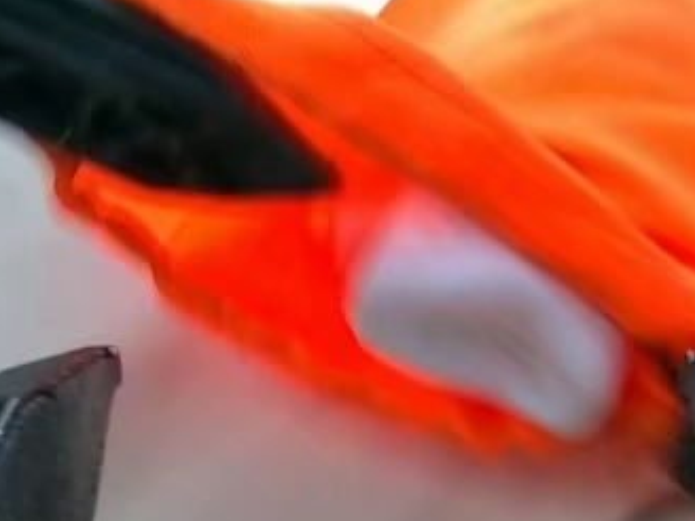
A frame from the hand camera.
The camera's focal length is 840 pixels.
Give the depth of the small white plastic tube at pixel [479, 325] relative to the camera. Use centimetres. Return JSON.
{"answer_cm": 12.0}
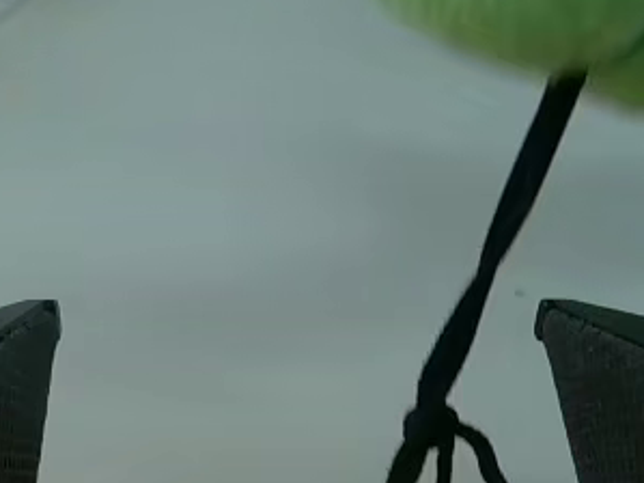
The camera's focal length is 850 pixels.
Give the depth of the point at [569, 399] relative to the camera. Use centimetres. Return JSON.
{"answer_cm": 10.3}
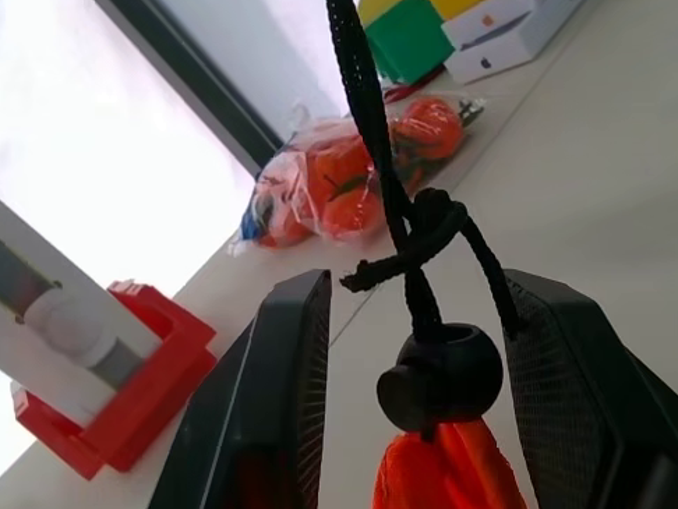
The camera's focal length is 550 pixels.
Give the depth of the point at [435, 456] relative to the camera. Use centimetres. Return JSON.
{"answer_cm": 10.6}
